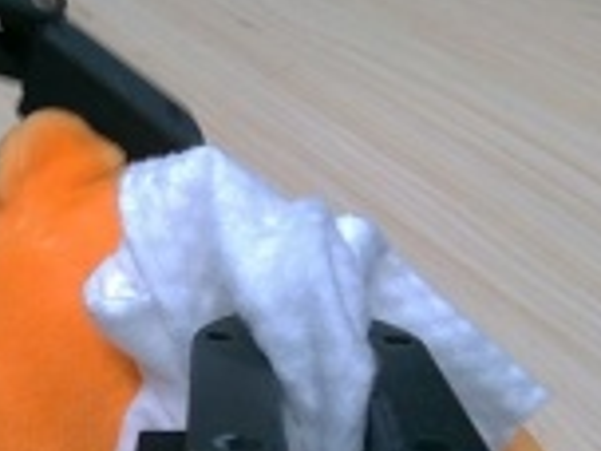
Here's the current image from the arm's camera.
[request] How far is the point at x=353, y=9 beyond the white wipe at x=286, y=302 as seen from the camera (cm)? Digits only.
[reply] 35.3
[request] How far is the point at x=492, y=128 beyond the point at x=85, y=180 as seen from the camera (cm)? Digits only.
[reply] 23.1
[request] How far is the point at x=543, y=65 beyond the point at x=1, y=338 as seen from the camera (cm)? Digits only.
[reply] 30.5
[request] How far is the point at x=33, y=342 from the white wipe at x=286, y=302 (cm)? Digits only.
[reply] 3.5
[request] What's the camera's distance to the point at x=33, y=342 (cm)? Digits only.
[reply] 10.8
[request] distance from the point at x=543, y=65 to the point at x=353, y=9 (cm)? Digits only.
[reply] 9.8
